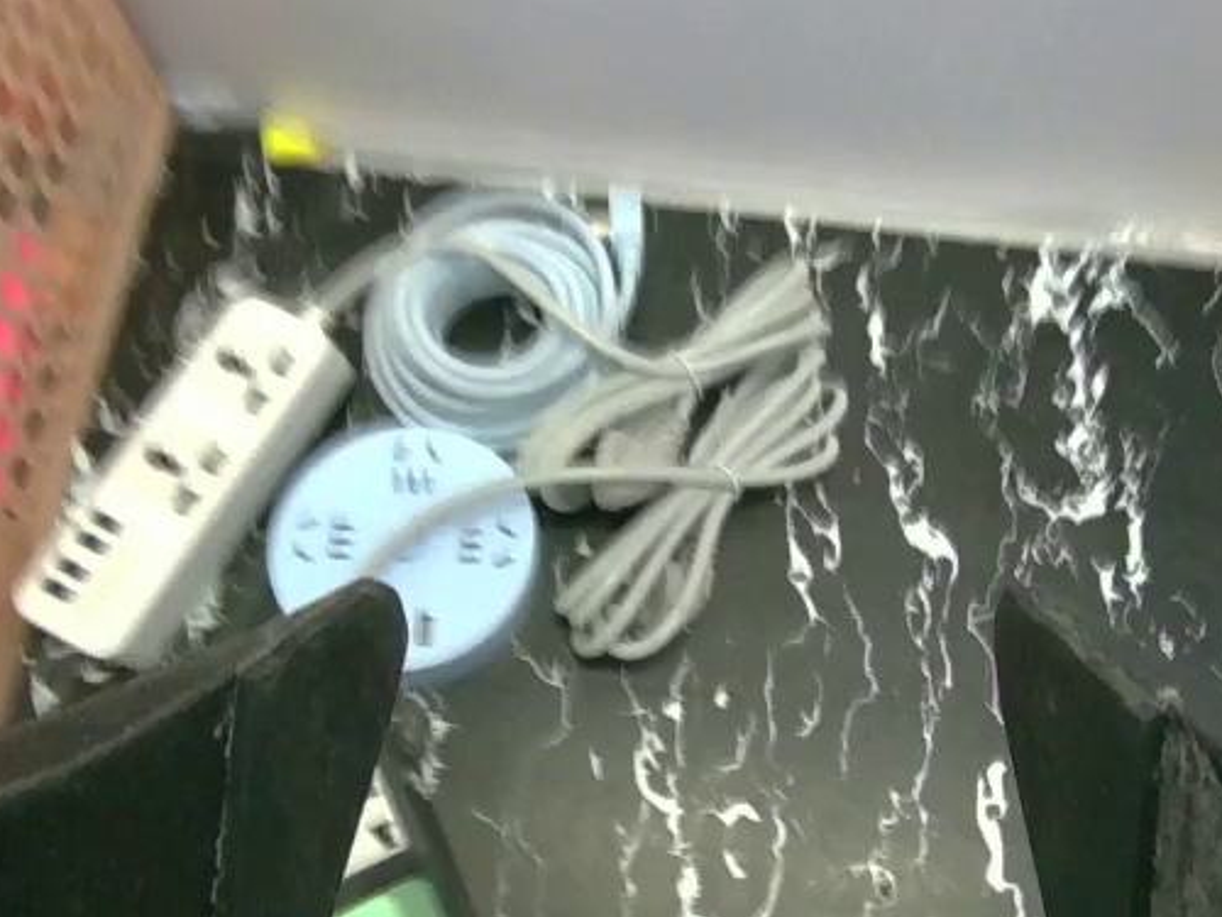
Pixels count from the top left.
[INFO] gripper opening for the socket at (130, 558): 0.060 m.
